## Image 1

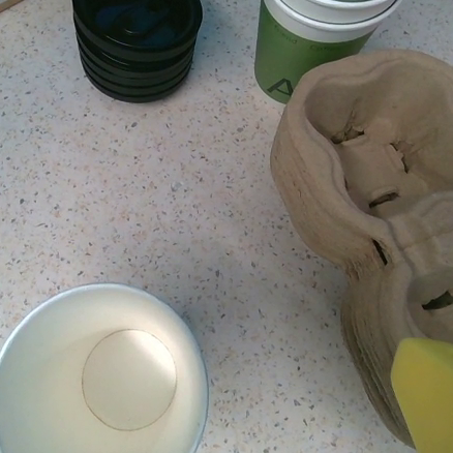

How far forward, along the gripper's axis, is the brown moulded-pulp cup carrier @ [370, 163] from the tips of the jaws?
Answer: 0.168 meters
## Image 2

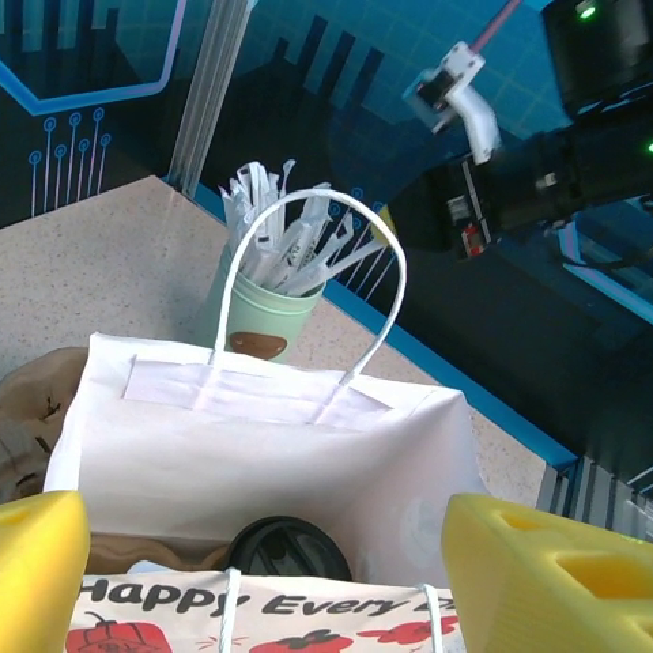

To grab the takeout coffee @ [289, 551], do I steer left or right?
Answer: right
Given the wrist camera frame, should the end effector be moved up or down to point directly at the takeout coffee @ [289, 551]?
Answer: down
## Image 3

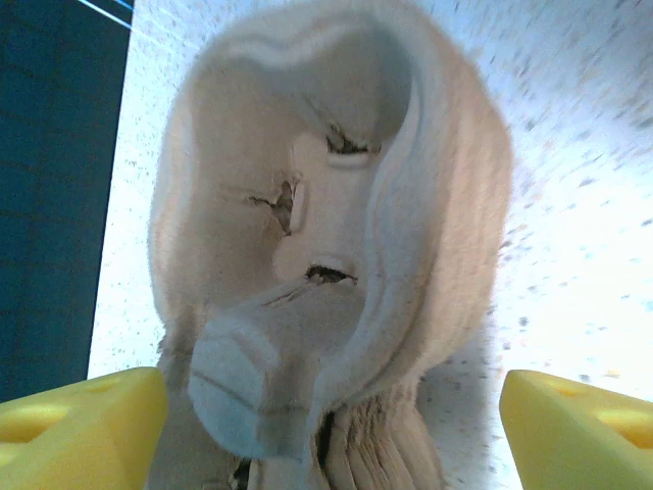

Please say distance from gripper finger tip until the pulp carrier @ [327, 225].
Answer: 0.065 meters
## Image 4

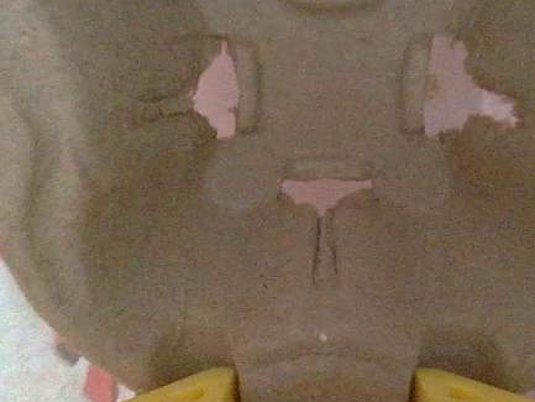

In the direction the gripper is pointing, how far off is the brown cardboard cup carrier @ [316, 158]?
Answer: 0.041 meters
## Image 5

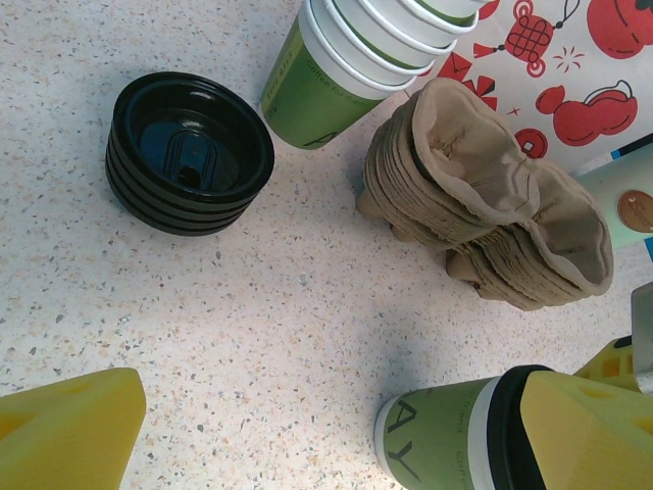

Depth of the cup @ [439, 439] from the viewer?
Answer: 0.219 meters
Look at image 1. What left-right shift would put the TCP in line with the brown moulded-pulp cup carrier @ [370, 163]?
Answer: right 0.112 meters
